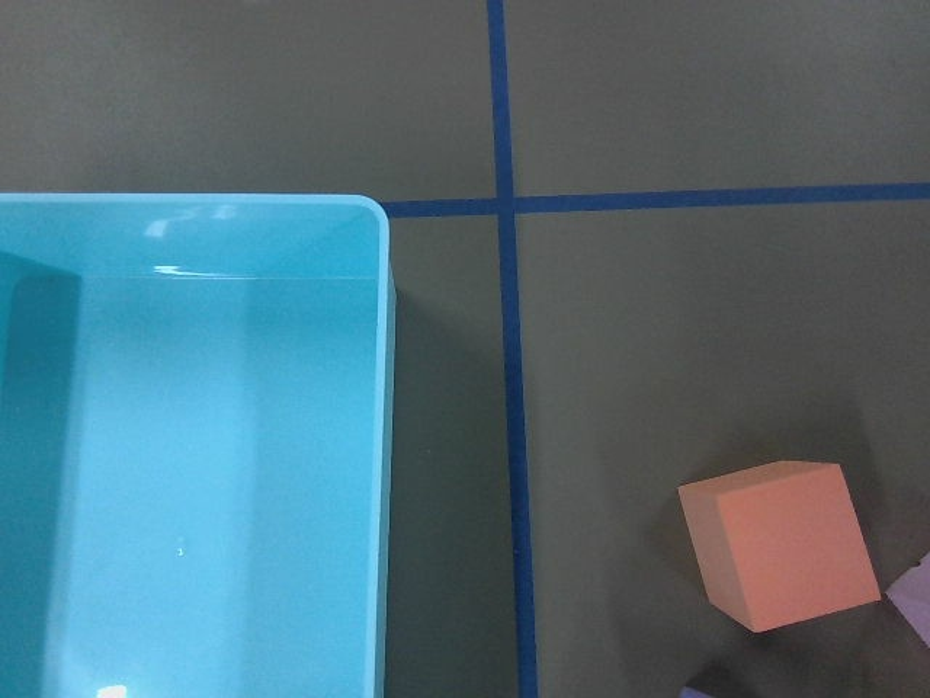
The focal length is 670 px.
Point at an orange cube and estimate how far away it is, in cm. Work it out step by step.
Pixel: (779, 544)
Opposite edges: (697, 566), (858, 521)
Size in the image = √((858 - 697)² + (566 - 521)²) = 167 px
Real size ≈ 8.2 cm
Depth = focal length · real size / size in the image = 670 · 8.2 / 167 = 32.9 cm
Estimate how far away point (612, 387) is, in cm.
37.6
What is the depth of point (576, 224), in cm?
39.1
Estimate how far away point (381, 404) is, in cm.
27.7
